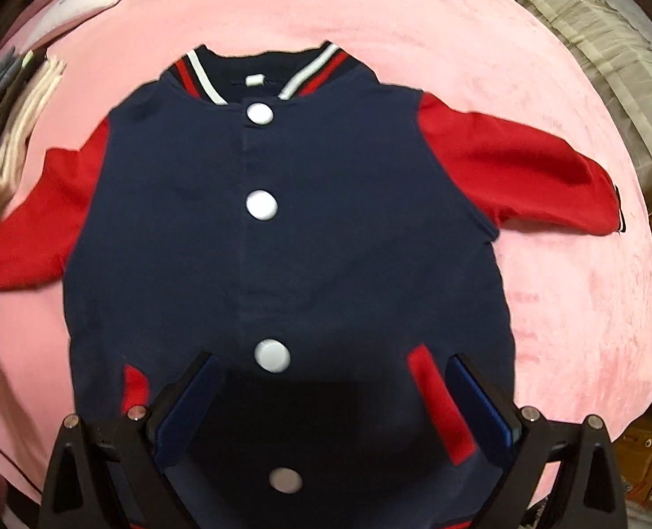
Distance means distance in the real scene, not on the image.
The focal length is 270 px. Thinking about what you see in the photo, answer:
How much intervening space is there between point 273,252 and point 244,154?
0.217 ft

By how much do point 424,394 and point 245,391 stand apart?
0.096m

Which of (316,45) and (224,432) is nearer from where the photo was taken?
(224,432)

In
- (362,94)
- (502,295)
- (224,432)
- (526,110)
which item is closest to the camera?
(224,432)

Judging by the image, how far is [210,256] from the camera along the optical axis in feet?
0.461

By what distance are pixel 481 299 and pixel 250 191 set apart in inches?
5.99

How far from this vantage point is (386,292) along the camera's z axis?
0.144 meters

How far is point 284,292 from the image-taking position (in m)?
0.140

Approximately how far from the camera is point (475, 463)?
117mm

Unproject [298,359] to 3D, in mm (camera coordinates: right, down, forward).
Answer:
(-14, 49, 134)

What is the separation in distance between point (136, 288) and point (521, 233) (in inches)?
10.47

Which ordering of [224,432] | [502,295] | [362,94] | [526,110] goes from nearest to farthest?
[224,432], [502,295], [362,94], [526,110]

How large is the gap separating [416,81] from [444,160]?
0.093 meters

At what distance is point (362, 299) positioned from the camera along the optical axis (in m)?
0.142

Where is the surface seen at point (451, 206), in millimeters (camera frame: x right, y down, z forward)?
(79, -38, 158)

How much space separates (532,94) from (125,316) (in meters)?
0.439

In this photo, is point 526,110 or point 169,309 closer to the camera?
point 169,309

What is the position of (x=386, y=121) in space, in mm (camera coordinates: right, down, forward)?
(42, -101, 169)

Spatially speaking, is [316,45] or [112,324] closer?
[112,324]

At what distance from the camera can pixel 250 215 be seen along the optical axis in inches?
5.77

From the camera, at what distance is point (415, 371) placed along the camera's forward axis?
13.3 cm

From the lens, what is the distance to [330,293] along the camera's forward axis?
14.2 centimetres

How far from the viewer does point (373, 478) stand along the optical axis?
11.7 cm
